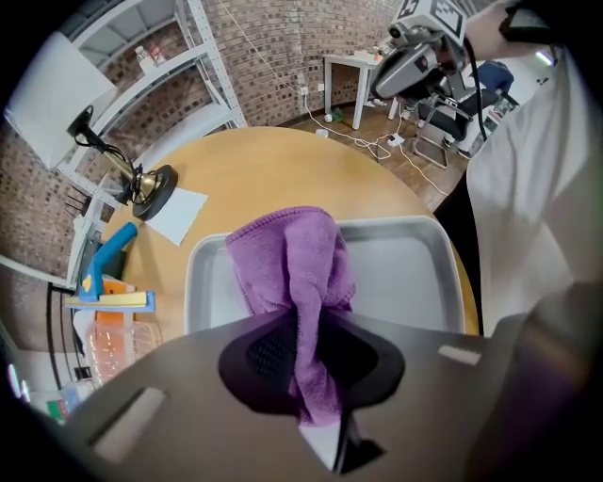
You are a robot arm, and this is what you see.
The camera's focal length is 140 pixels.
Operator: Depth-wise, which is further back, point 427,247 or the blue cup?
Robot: I'd need a view that shows the blue cup, and this one doesn't.
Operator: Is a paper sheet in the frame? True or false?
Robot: True.
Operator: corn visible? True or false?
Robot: False.
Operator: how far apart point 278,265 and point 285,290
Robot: 1.8 cm.
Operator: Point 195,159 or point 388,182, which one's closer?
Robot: Point 388,182.
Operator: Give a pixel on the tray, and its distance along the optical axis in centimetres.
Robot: 404,274, 12.0 cm
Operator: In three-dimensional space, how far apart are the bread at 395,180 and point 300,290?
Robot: I can't see the bread here.
